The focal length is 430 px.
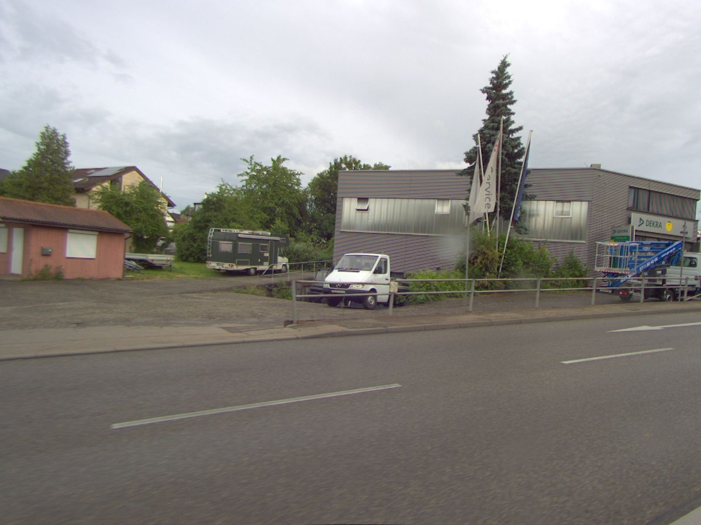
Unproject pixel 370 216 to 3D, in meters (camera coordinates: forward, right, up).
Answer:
(31.69, 1.47, 3.22)

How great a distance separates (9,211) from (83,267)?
3.76 m

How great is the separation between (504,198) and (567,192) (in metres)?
6.78

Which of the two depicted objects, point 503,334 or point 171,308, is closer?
point 503,334

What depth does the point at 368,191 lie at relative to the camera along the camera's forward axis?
31613mm

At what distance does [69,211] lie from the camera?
2046cm

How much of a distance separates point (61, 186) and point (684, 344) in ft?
174

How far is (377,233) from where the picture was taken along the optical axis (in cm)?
3120

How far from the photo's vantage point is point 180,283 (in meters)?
19.2

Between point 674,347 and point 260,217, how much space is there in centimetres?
4759

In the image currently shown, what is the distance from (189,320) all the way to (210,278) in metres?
12.5

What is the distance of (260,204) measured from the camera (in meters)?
49.8

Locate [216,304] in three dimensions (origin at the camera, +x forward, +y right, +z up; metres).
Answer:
(13.46, -4.16, -1.26)

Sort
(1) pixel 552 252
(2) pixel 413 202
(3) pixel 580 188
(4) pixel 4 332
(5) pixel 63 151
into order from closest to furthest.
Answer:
(4) pixel 4 332
(1) pixel 552 252
(3) pixel 580 188
(2) pixel 413 202
(5) pixel 63 151

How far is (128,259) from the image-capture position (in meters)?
25.6

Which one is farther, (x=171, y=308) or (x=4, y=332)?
(x=171, y=308)

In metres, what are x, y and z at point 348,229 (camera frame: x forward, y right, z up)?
(32.16, -0.17, 2.32)

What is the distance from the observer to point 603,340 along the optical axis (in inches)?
321

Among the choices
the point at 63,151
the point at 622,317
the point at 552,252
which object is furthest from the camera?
the point at 63,151

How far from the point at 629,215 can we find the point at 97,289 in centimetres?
2925

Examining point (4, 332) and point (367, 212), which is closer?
point (4, 332)

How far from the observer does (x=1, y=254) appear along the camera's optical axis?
1976cm

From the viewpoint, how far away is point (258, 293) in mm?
19066
